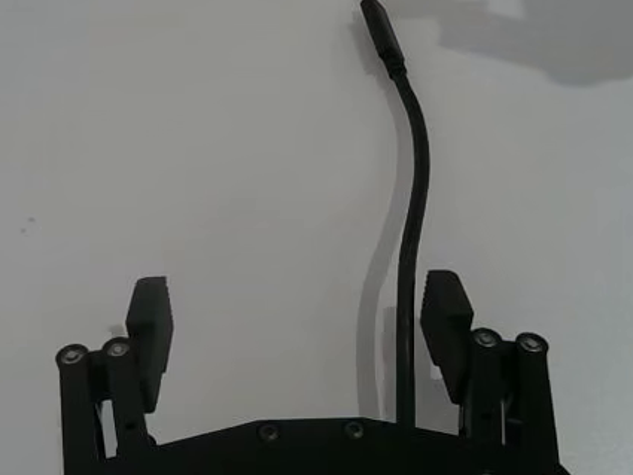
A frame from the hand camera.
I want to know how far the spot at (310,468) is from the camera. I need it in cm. 10.3 centimeters
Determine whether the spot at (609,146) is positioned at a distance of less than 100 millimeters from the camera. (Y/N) N
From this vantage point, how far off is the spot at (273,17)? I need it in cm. 28.0 centimeters
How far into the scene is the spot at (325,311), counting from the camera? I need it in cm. 19.6 centimeters
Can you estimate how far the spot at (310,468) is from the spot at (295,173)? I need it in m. 0.142 meters
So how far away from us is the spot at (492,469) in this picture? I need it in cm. 10.4 centimeters
